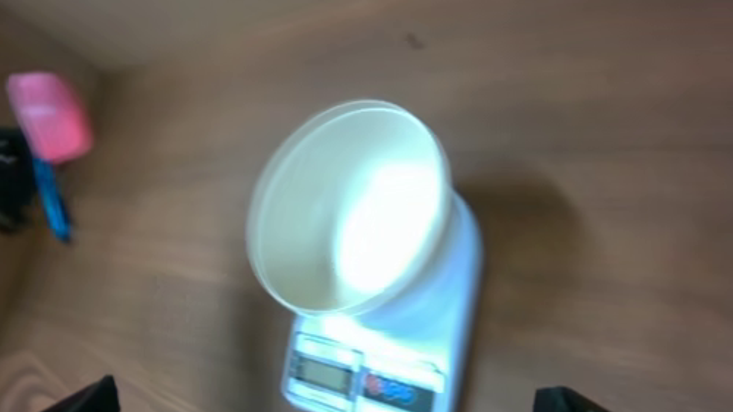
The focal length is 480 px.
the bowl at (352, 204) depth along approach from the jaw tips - 32.3 cm
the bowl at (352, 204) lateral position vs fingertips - 1.6 cm to the right
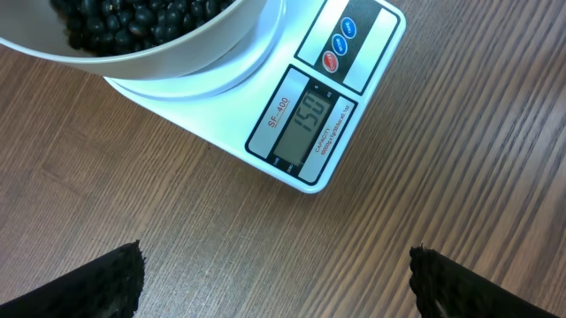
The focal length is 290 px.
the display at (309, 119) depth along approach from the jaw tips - 12.2 cm
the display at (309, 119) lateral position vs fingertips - 1.9 cm to the right
